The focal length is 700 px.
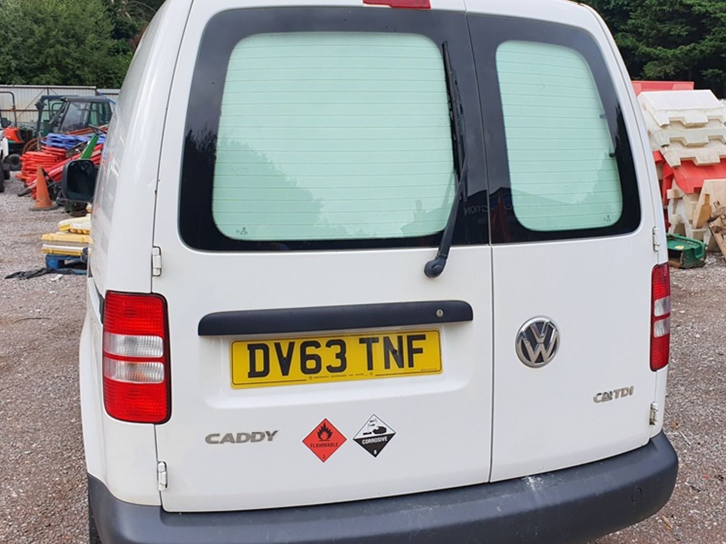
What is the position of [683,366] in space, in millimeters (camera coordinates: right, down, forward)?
(2150, 633, 4755)

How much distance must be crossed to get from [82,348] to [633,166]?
2125 mm

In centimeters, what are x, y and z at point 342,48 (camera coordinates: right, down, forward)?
(-6, -61, 189)

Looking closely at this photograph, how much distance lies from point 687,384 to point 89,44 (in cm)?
3466

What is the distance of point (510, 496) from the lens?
2042 millimetres

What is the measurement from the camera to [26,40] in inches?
1244

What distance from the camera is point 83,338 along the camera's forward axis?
2.78 meters

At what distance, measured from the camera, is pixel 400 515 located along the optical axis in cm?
194

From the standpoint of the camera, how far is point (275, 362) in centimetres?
184

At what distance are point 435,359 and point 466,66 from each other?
832 mm

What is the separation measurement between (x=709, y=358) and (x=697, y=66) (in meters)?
34.2

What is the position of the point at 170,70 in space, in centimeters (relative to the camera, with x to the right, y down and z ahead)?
(-50, -52, 179)

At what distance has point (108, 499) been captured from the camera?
1914mm

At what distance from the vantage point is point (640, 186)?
7.28 feet

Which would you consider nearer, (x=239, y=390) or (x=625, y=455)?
(x=239, y=390)

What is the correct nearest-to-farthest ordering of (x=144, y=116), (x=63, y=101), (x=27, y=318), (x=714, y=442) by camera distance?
(x=144, y=116)
(x=714, y=442)
(x=27, y=318)
(x=63, y=101)

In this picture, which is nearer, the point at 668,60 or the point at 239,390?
the point at 239,390

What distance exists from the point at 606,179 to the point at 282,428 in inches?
48.6

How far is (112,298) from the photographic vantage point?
1.79m

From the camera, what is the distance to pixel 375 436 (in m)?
1.93

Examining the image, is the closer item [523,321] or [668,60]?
[523,321]

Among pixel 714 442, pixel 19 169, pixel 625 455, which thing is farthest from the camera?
pixel 19 169

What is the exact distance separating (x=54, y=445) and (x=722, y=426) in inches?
139
